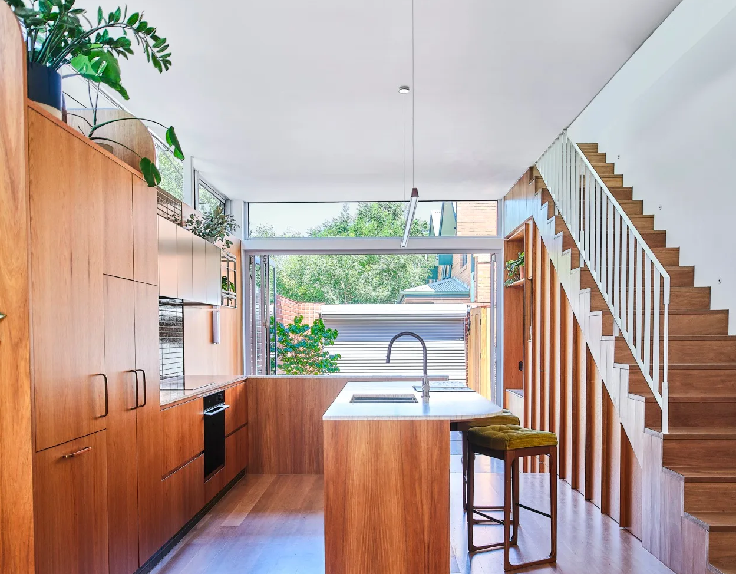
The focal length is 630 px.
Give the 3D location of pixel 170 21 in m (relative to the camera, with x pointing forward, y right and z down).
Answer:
(3.35, -1.02, -1.36)

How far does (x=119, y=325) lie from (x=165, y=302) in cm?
179

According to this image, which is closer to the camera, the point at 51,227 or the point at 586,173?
the point at 51,227

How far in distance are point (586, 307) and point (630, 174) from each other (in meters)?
1.65

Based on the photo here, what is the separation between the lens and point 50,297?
2315 millimetres

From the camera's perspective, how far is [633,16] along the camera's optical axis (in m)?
3.29

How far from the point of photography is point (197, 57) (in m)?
3.74

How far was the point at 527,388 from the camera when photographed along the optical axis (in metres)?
6.16

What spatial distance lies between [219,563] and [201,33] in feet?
9.48

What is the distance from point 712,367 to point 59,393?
373cm

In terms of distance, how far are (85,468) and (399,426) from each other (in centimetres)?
137

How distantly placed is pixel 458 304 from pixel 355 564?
5318mm

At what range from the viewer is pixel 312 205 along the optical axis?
7.43m

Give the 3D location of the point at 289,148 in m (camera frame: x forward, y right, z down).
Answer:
(5.45, -0.67, -1.17)

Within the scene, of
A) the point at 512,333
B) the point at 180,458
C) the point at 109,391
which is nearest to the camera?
the point at 109,391

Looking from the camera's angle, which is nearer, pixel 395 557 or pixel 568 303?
pixel 395 557

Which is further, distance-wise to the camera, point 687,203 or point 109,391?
point 687,203

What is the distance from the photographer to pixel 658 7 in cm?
320

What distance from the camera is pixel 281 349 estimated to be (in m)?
7.21

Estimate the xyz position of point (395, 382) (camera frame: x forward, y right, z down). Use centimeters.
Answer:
(508, 22, 79)

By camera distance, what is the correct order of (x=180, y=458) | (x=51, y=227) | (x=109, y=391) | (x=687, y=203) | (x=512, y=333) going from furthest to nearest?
(x=512, y=333) > (x=687, y=203) > (x=180, y=458) > (x=109, y=391) > (x=51, y=227)

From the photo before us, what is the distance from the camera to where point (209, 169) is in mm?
6063

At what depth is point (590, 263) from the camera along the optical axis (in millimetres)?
4726
